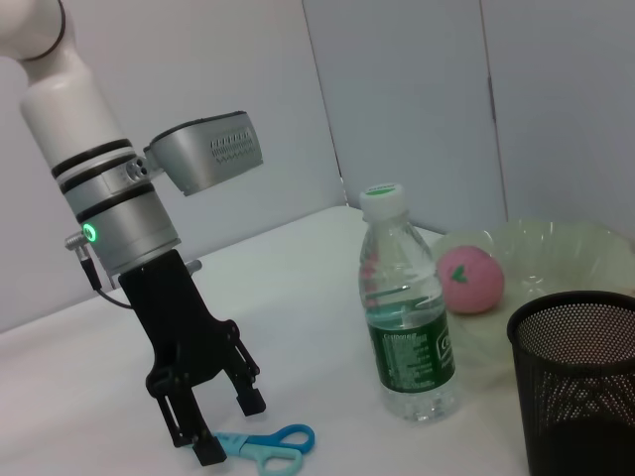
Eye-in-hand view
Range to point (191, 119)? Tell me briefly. Depth: 86.8 cm.
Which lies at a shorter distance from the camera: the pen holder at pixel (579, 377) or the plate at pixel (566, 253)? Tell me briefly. The closer one is the pen holder.
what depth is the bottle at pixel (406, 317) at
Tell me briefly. 42.4 cm or so.
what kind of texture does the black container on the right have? fine mesh with small holes
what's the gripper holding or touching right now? its fingers are at the blue and teal scissors on the table.
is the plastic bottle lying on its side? no, it's standing upright
